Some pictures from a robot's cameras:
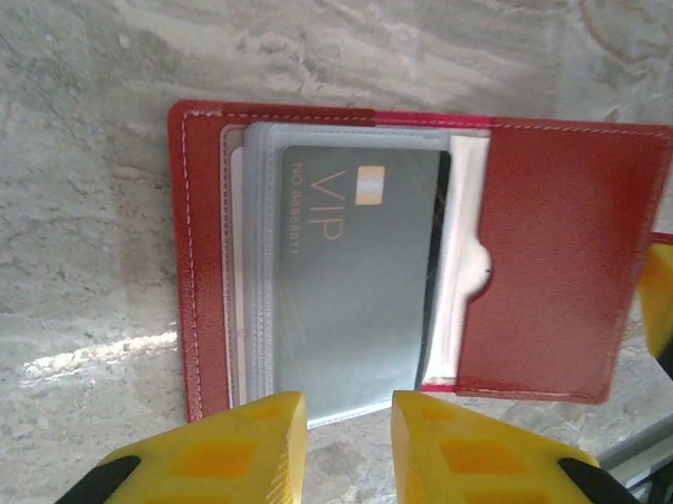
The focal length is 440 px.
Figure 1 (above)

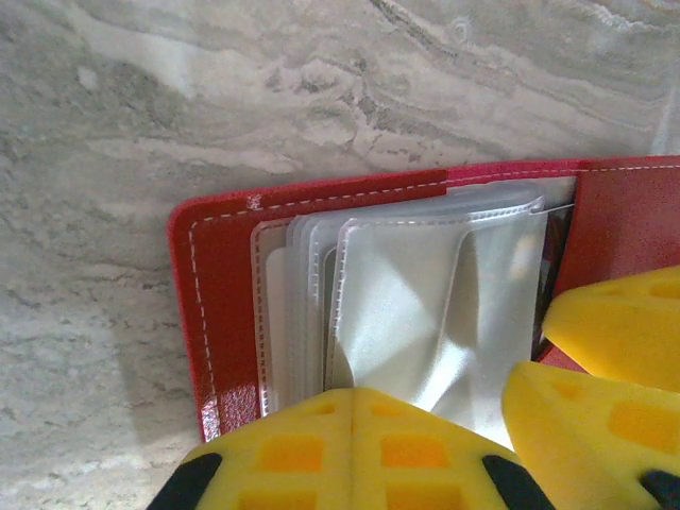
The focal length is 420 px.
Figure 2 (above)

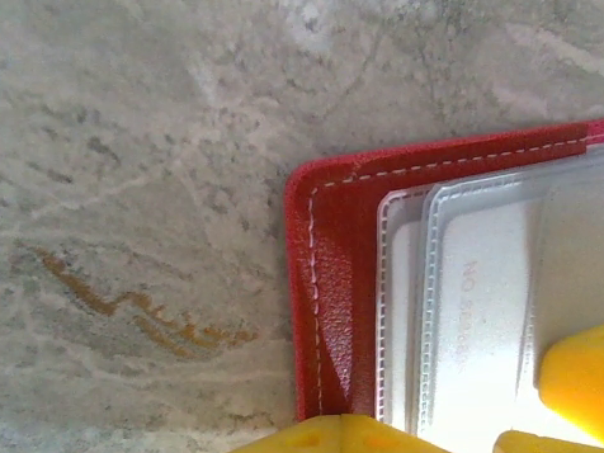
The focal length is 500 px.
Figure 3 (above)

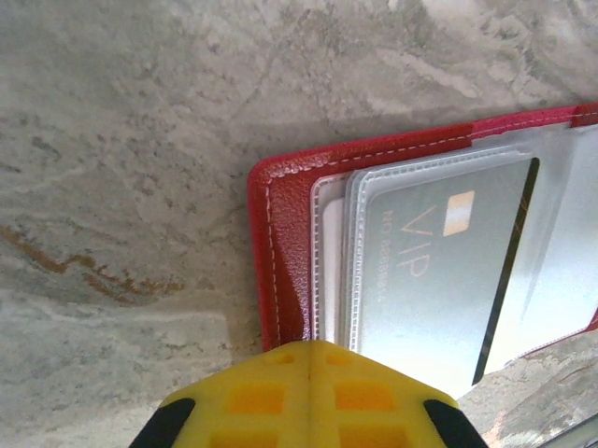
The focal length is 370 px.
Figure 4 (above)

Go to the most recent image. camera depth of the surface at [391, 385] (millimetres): 68
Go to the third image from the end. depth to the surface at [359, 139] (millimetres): 82
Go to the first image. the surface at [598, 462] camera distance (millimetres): 269
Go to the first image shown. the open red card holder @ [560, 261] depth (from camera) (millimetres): 148
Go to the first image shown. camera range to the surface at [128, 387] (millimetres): 125
